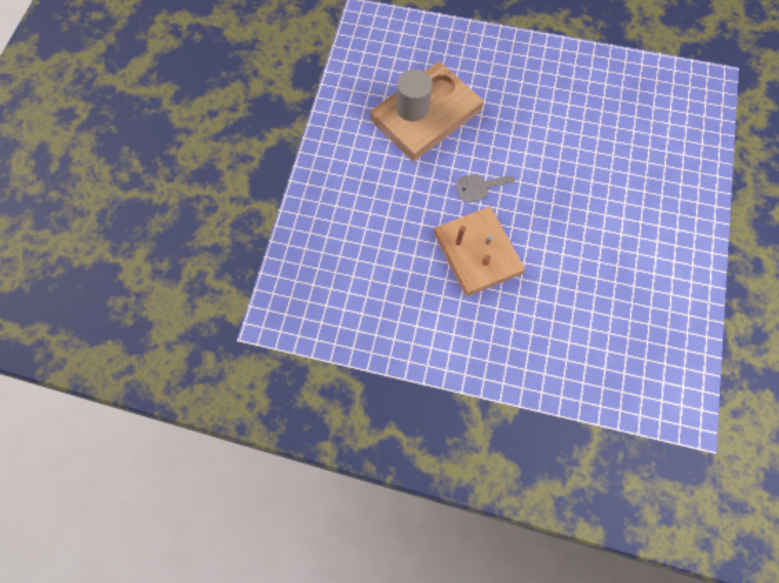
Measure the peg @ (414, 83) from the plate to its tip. ~3cm.
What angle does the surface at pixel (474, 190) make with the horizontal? ~0°.
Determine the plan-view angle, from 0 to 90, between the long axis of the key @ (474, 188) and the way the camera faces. ~71°.
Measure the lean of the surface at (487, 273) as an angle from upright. ~89°.
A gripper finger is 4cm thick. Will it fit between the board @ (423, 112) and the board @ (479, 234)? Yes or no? Yes.
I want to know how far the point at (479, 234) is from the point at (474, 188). ~5cm.
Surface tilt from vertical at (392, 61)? ~90°.
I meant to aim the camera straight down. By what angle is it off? ~21°.
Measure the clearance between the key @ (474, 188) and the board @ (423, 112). ~4cm.
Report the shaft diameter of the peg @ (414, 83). ~3cm.
